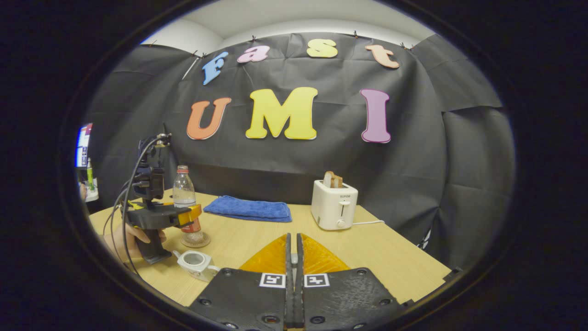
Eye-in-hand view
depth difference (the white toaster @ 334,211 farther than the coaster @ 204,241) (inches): 4.8
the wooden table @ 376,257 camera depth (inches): 10.4
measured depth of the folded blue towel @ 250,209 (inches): 22.6
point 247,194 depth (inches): 28.5
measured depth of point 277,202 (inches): 26.4
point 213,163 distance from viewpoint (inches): 28.9
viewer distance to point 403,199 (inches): 21.7
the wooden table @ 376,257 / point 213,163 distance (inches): 33.6
